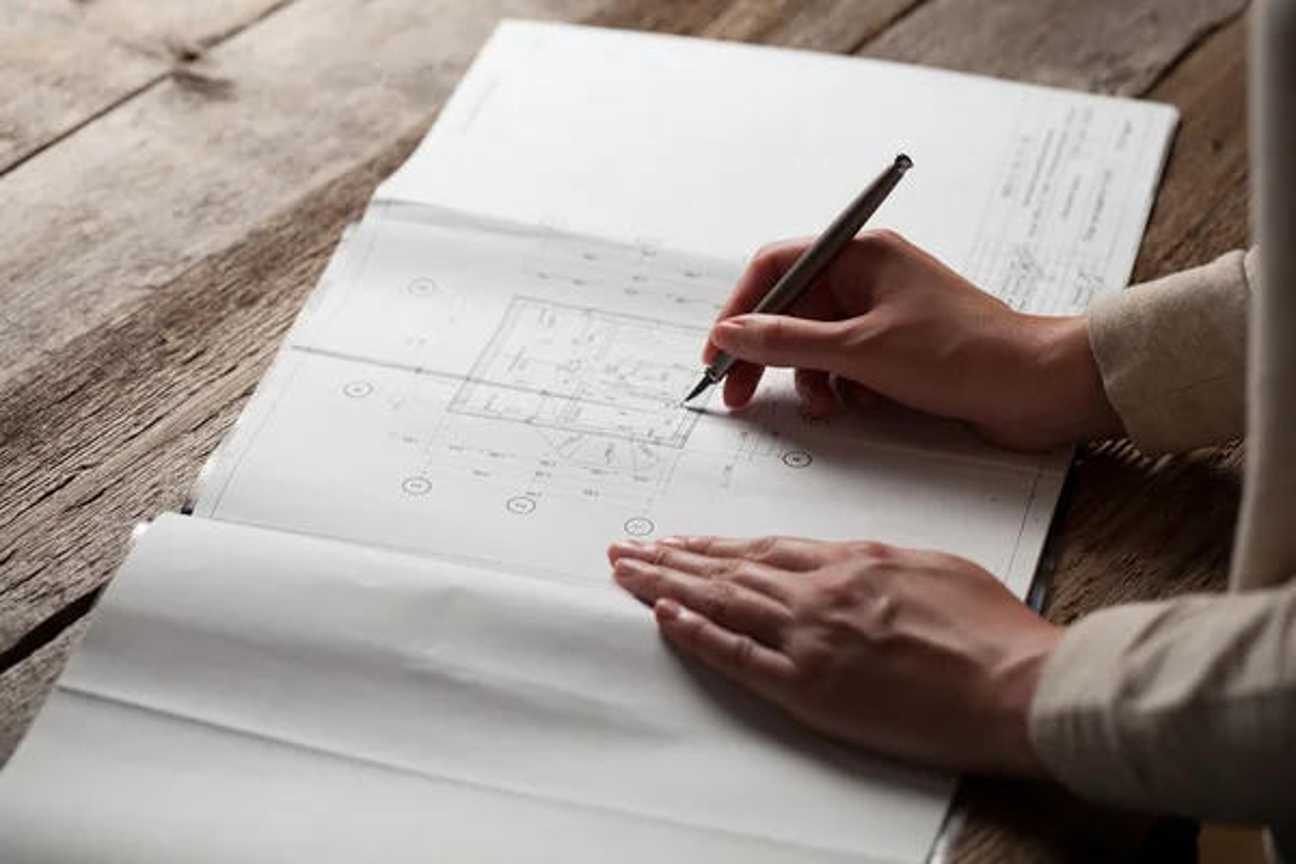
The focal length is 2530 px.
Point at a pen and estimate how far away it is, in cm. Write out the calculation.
Location: (815, 262)
Edges: (687, 400), (908, 158)
Size in the image = sqrt((908 - 687)**2 + (400 - 158)**2) = 328 px
Actual size ~ 13.5 cm
Depth = focal length * actual size / size in the image = 2530 * 13.5 / 328 = 104.1 cm
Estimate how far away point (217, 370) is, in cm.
106.6
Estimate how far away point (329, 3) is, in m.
1.321
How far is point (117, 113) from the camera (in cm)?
123.0
